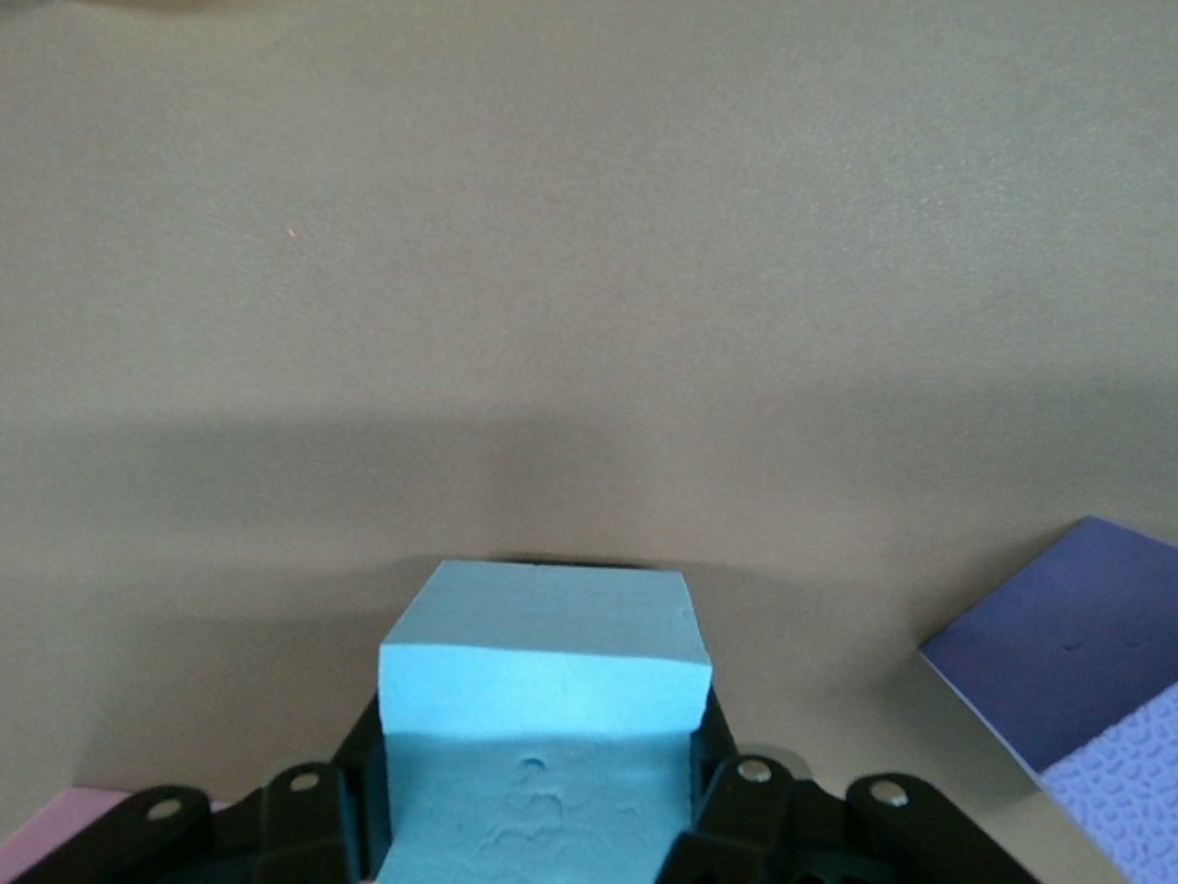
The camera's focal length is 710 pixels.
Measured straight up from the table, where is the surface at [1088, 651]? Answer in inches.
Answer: It's 1.5 inches up.
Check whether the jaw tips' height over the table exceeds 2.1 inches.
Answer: No
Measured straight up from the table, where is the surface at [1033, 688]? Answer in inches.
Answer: It's 1.5 inches up.
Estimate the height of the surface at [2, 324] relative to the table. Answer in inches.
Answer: Its height is 0.0 inches.
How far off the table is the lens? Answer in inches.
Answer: It's 7.5 inches up.
